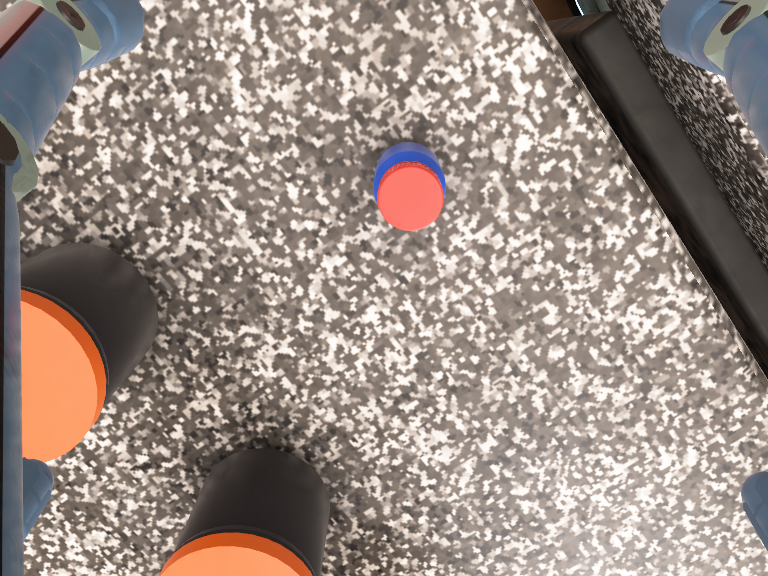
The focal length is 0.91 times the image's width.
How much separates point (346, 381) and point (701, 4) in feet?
1.309

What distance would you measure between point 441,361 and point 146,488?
0.243 m

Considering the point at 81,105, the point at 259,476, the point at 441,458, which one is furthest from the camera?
the point at 441,458

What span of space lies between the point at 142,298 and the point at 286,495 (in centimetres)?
16.0

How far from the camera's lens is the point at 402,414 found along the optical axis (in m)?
0.503

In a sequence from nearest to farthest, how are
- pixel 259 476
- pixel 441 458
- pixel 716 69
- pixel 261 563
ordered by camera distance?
pixel 716 69 < pixel 261 563 < pixel 259 476 < pixel 441 458

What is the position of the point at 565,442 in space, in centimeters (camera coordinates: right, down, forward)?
(13.2, 11.2, 50.8)

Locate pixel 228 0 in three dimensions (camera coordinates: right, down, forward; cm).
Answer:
(-9.2, -17.0, 41.5)

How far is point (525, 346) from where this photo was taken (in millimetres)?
484

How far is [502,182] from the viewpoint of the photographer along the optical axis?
1.467ft

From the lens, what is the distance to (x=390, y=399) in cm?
49.9

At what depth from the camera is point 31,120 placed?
0.082m

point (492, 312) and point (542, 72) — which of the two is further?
point (492, 312)

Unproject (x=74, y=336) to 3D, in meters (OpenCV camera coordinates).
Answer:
(-0.160, 0.025, 0.362)

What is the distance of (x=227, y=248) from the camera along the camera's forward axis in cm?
46.4

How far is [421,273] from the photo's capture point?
0.468 m

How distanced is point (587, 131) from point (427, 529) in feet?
1.026

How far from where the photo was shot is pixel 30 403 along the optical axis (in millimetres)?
371

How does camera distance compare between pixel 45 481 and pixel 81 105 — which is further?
pixel 81 105

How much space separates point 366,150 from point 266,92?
0.071 metres

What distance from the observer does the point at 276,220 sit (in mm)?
458

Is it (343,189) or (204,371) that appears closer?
(343,189)

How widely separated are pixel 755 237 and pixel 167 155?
500 mm
